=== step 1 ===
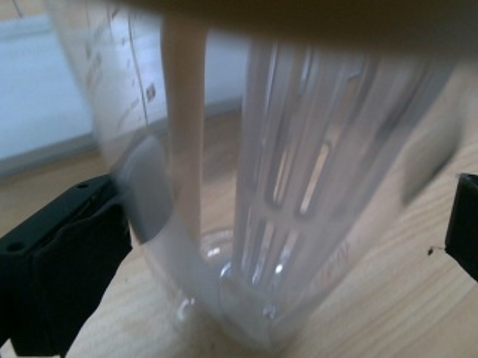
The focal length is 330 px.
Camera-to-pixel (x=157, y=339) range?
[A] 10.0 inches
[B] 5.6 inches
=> B
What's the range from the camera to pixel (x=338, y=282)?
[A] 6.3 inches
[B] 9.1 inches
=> A
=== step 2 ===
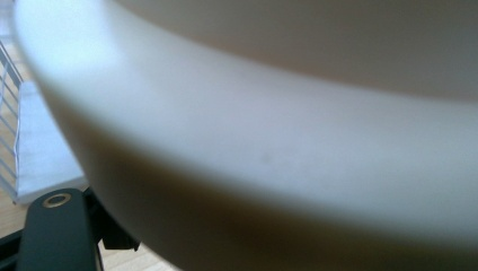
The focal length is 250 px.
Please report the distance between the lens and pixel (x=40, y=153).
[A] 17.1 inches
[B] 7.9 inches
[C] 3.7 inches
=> B
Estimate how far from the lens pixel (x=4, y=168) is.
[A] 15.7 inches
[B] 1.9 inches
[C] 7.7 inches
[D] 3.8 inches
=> C
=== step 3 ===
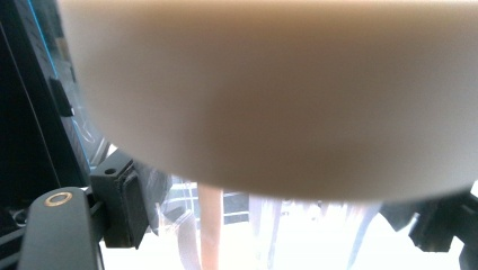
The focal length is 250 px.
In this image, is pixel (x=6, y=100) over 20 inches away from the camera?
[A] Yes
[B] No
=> A
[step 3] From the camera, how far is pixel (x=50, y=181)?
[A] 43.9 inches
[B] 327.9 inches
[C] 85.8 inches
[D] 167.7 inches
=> A
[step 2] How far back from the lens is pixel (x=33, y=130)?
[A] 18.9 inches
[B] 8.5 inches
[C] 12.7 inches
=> B
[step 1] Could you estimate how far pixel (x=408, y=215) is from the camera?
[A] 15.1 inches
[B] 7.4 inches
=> B
